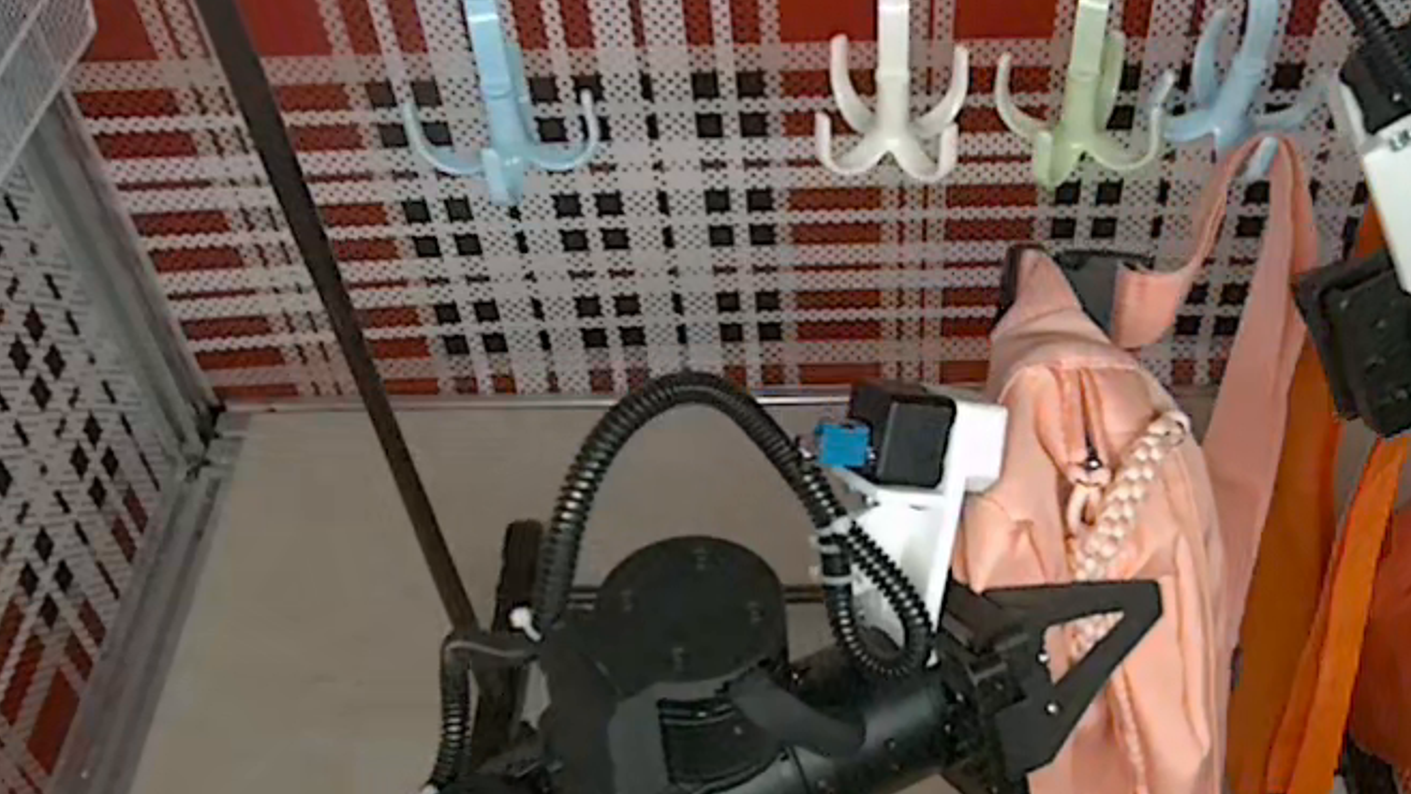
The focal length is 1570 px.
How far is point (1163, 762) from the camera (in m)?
0.599
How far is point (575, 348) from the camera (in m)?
1.262
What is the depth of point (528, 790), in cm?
51.3
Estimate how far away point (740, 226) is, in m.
1.167
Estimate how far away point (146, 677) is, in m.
1.103
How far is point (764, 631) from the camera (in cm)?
45.5
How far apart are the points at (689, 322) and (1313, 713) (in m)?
0.628
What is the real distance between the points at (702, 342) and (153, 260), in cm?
41.0
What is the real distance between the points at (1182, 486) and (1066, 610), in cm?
8.0
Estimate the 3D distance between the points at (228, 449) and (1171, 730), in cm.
90.5
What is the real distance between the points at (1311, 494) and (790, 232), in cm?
47.8
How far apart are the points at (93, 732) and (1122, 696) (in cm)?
82.9
